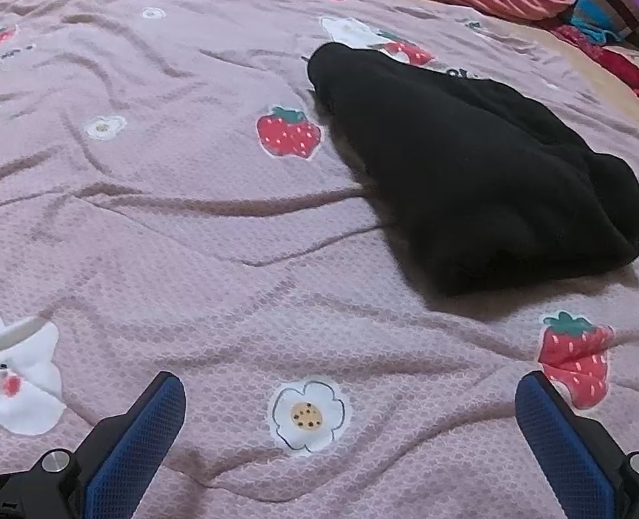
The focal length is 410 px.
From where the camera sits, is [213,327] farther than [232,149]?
No

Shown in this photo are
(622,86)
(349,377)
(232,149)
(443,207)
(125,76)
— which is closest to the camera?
(349,377)

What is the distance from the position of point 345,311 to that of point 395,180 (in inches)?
3.35

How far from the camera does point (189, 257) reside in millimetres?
206

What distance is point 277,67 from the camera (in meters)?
0.373

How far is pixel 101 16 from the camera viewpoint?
0.386 m

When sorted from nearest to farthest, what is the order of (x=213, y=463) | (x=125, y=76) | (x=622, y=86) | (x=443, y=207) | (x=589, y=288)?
(x=213, y=463), (x=443, y=207), (x=589, y=288), (x=125, y=76), (x=622, y=86)

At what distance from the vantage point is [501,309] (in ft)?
0.676

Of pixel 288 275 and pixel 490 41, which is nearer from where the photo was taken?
pixel 288 275

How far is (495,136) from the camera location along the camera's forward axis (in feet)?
0.741

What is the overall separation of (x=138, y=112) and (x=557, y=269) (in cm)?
32.5

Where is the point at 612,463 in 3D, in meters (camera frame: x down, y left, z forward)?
(0.042, -0.060, 0.060)

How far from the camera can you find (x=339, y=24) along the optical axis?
500mm

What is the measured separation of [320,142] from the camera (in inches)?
11.76

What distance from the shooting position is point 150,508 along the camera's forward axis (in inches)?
4.56

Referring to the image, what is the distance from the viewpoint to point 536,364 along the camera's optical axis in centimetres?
18.3

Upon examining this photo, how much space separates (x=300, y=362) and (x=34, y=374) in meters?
0.120

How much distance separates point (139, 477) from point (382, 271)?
0.544 ft

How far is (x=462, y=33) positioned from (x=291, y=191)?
55.7 cm

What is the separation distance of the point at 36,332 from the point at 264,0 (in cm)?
56.5

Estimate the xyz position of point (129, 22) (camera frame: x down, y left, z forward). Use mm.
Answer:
(-281, 230, 386)

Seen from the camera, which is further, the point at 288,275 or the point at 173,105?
the point at 173,105

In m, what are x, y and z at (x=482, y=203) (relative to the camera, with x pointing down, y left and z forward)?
(-0.028, -0.080, 0.187)
